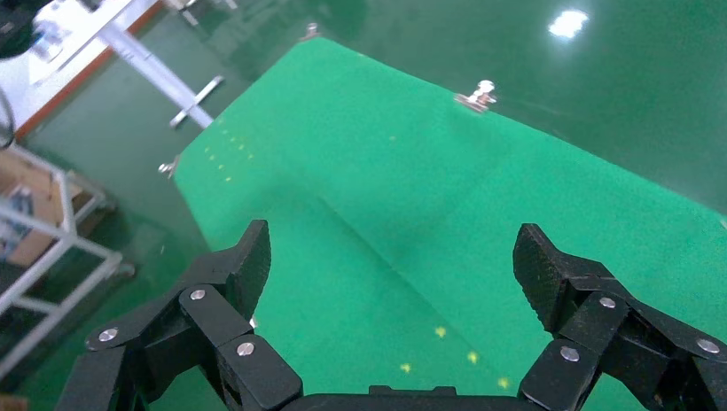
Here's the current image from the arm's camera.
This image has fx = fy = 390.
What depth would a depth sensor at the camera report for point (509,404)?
~68 millimetres
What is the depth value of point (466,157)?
~648 millimetres
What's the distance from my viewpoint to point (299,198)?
~784 millimetres
